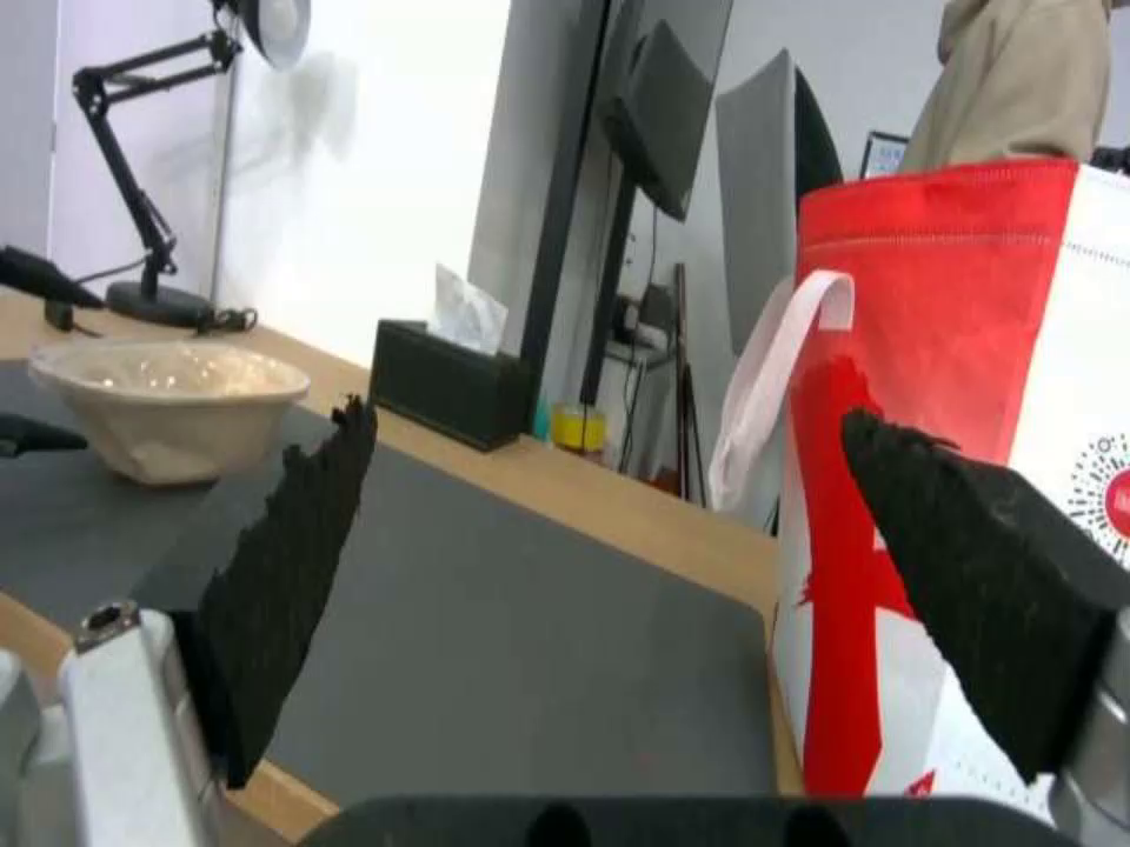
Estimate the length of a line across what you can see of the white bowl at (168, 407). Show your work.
True size: about 11.9 cm
Edge pixels: (168, 484), (169, 343)
Apparent size = sqrt((169 - 168)^2 + (484 - 343)^2) = 141 px
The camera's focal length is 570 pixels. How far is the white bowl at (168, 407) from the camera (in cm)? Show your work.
Depth = focal length * true size / apparent size = 570 * 11.9 / 141 = 48.1 cm
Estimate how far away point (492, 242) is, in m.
1.012
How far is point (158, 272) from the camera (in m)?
0.920
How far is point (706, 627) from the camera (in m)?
0.543
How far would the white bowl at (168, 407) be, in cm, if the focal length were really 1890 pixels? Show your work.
Depth = focal length * true size / apparent size = 1890 * 11.9 / 141 = 159.5 cm
